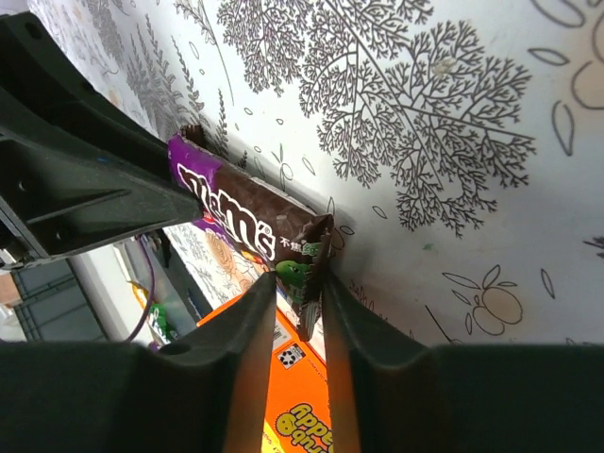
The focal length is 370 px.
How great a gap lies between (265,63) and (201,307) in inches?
12.25

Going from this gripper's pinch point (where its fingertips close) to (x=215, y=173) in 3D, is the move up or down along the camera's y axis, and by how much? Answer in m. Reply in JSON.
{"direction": "up", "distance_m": 0.043}

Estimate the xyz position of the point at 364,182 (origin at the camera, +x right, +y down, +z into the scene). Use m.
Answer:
(0.019, -0.014, 0.111)

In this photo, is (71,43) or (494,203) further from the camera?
(71,43)

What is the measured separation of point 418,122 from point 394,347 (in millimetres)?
52

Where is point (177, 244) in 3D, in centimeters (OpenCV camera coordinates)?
(-11.8, 1.3, 35.1)

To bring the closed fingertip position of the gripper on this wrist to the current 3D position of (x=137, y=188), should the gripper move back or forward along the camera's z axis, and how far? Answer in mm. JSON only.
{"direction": "forward", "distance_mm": 23}

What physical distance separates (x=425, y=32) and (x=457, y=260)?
0.178ft

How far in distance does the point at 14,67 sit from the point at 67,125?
0.03 metres

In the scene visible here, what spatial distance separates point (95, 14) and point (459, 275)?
29.1 cm

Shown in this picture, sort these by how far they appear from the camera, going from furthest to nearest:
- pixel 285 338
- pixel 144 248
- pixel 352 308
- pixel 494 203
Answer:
pixel 144 248, pixel 285 338, pixel 352 308, pixel 494 203

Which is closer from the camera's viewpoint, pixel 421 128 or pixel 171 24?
pixel 421 128

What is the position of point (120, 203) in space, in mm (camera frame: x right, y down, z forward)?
(-88, -13, 179)

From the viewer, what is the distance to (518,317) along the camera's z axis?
3.46 inches

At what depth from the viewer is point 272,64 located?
4.82 inches

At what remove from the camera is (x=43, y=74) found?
172 millimetres

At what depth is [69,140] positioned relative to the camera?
161mm

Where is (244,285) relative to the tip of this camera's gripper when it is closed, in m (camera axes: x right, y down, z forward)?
(-0.036, 0.017, 0.092)

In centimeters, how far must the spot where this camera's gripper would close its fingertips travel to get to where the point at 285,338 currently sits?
6.0

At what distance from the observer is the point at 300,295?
0.14 meters

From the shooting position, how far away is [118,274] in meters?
2.40

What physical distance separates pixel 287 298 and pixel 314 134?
0.07 meters

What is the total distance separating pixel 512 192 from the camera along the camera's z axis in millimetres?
77

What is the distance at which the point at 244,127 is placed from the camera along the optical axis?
0.15 metres

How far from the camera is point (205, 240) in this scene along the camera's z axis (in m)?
0.27

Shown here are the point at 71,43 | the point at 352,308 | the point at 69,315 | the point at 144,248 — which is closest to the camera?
the point at 352,308

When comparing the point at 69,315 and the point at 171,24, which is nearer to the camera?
the point at 171,24
